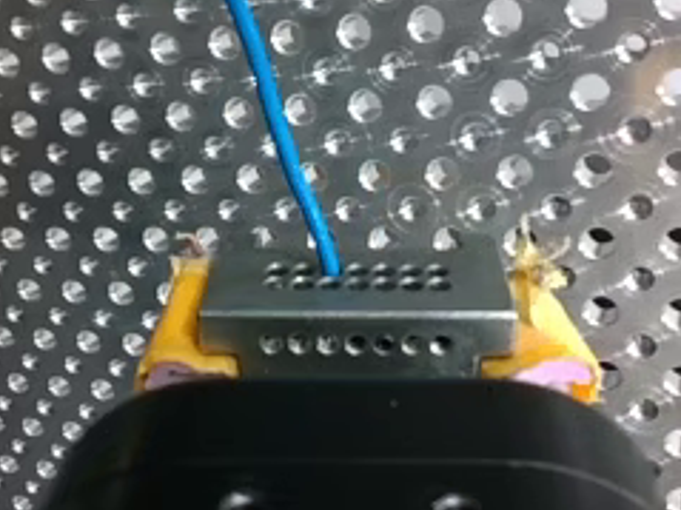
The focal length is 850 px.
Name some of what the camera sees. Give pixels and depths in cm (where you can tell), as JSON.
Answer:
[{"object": "grey multi-hole connector", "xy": [349, 331], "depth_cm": 11.7}, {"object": "blue cable", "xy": [263, 89]}]

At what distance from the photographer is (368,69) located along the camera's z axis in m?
0.230

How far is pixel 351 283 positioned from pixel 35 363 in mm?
243

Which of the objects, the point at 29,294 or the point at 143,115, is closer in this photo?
the point at 143,115

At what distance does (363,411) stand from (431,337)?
0.114 ft

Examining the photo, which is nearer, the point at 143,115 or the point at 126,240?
the point at 143,115

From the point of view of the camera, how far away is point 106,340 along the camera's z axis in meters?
0.309

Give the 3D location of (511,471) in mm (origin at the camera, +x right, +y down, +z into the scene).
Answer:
(15, 19, 76)

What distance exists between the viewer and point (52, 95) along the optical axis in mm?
273

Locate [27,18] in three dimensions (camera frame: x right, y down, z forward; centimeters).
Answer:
(-9.7, -7.3, 26.5)

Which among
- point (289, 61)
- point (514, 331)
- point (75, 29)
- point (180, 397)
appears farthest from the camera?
point (75, 29)

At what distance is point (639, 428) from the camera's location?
0.243m

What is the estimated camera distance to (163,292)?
0.952 feet

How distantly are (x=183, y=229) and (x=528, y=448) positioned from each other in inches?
8.27

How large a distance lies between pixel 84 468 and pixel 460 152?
16.6 centimetres

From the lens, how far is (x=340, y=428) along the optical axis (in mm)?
81

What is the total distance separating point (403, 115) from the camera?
0.231 meters

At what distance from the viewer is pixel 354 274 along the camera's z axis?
125 millimetres
